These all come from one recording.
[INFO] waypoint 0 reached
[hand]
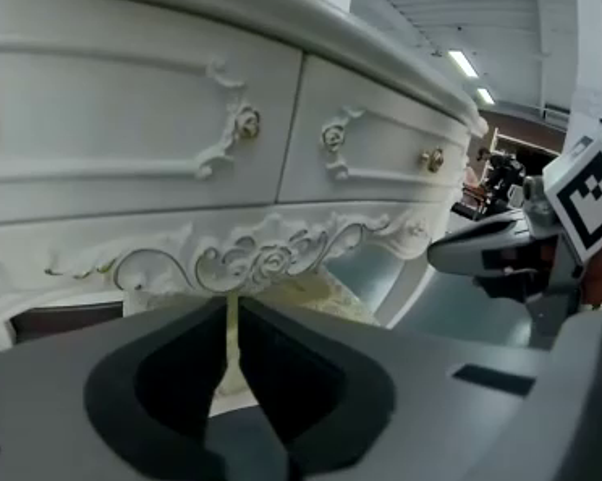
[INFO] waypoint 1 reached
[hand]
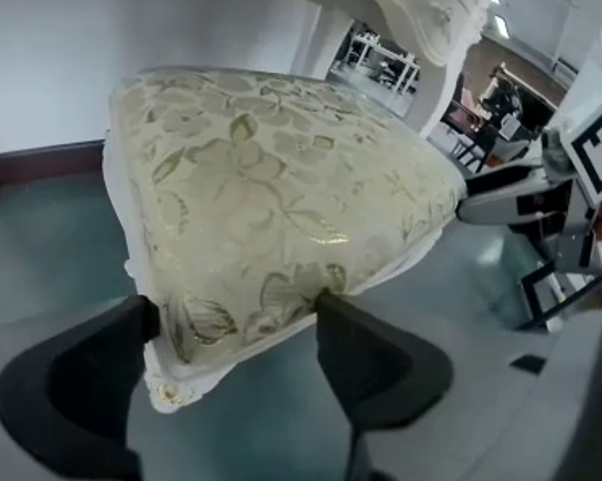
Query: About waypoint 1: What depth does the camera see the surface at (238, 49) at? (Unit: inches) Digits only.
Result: 19.6
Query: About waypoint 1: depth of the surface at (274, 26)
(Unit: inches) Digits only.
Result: 19.7
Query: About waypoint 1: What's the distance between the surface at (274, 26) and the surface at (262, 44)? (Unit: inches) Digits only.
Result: 2.3
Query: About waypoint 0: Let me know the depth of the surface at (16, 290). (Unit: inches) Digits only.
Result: 3.1
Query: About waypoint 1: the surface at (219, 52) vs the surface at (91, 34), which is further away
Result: surface at (219, 52)
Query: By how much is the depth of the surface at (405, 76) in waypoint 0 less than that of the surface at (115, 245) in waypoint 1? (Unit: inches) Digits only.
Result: 10.8
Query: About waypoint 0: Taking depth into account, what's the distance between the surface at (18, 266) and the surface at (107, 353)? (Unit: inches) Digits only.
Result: 3.2
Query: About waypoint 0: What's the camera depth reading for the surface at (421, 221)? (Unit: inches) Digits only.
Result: 13.3
